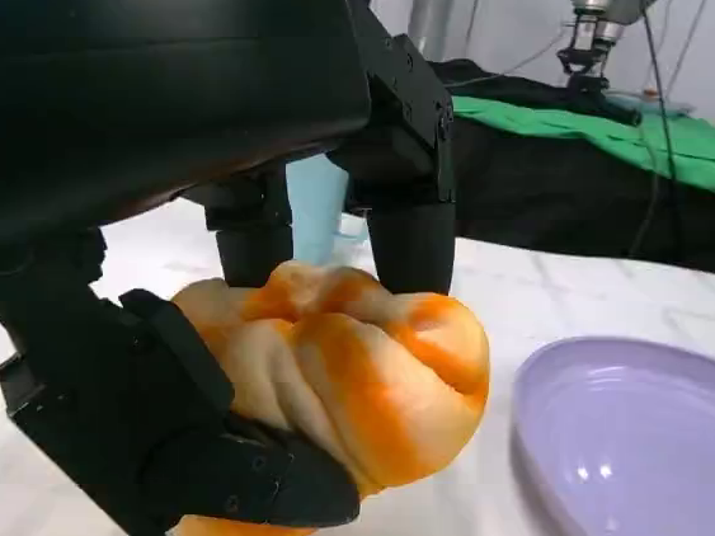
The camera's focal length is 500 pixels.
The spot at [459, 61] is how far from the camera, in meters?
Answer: 1.081
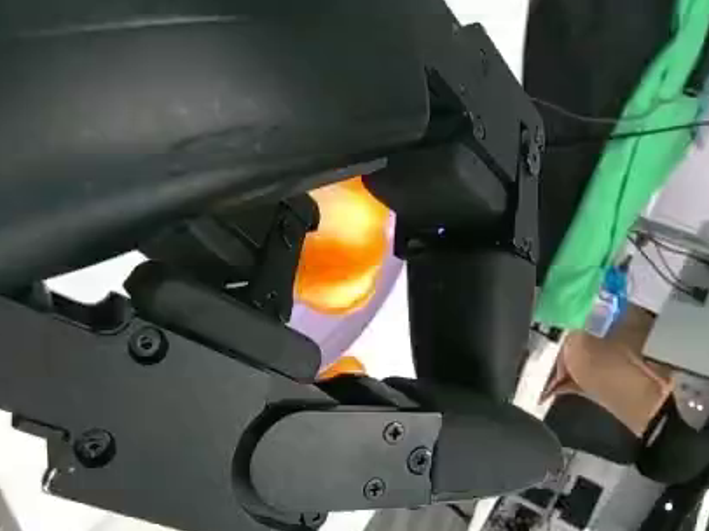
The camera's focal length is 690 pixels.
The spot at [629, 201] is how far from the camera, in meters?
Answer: 1.004
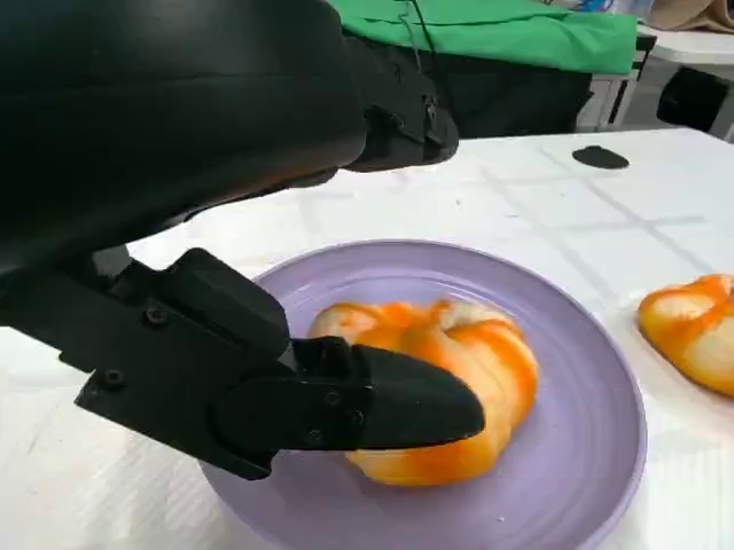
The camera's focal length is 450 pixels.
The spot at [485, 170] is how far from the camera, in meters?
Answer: 0.464
